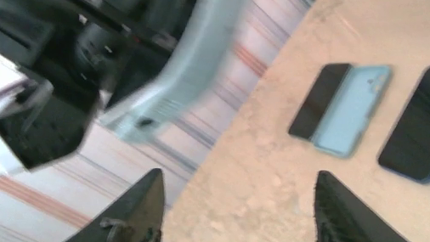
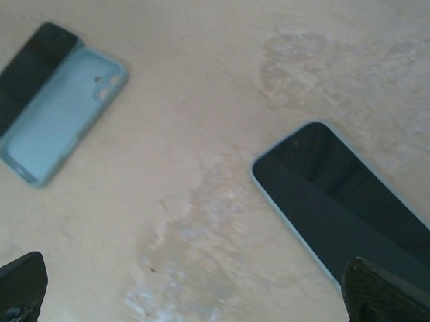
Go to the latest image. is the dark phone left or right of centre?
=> Left.
